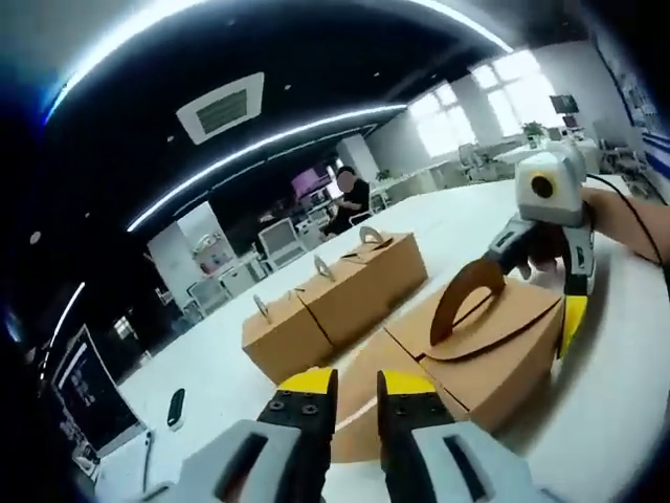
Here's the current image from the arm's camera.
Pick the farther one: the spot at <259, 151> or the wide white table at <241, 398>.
spot at <259, 151>

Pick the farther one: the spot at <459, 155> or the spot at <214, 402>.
spot at <459, 155>

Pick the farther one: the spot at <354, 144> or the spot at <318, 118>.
spot at <354, 144>

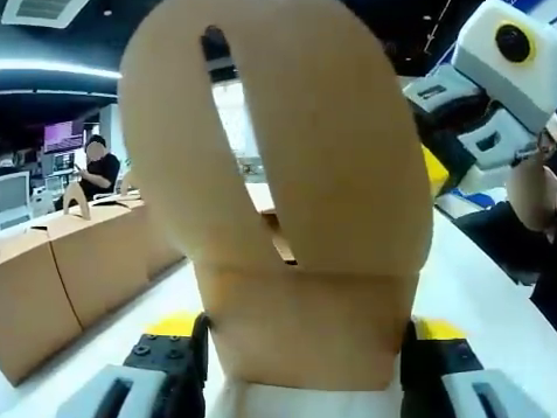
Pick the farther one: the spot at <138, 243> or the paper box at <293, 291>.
spot at <138, 243>

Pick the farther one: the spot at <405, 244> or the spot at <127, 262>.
spot at <127, 262>

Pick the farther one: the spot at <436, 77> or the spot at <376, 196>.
spot at <436, 77>

